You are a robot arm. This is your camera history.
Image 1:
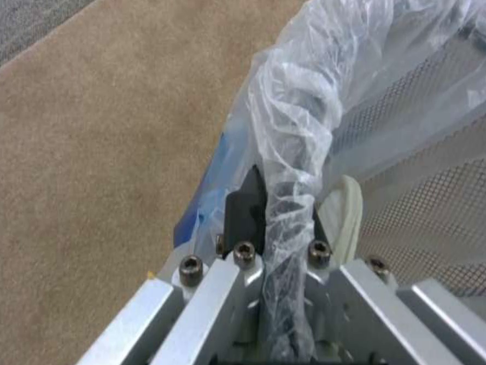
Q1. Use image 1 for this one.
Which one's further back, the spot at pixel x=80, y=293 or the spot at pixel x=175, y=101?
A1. the spot at pixel x=175, y=101

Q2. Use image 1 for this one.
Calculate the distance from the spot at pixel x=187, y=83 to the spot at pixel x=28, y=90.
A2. ~279 millimeters

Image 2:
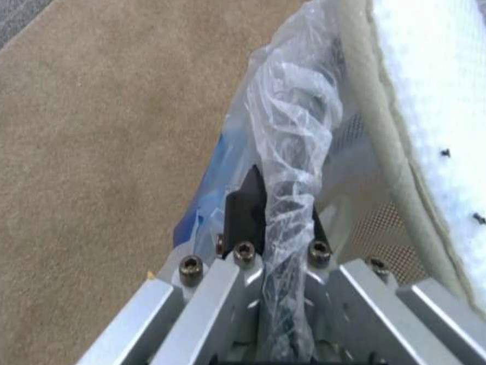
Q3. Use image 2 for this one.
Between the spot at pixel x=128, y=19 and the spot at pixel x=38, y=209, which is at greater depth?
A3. the spot at pixel x=128, y=19

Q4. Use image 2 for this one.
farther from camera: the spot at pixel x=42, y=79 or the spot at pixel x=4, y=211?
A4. the spot at pixel x=42, y=79

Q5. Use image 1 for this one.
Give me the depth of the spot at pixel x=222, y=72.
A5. ~608 millimeters

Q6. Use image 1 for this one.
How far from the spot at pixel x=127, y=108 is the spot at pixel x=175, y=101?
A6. ~90 millimeters

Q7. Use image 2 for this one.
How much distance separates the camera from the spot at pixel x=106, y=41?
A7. ~539 millimeters

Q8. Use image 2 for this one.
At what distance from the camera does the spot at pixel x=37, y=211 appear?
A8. ~391 millimeters

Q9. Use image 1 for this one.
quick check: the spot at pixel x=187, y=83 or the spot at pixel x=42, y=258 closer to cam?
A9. the spot at pixel x=42, y=258

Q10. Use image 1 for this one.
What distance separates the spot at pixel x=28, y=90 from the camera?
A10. ~456 millimeters

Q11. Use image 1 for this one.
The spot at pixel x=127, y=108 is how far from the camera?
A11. ~498 millimeters

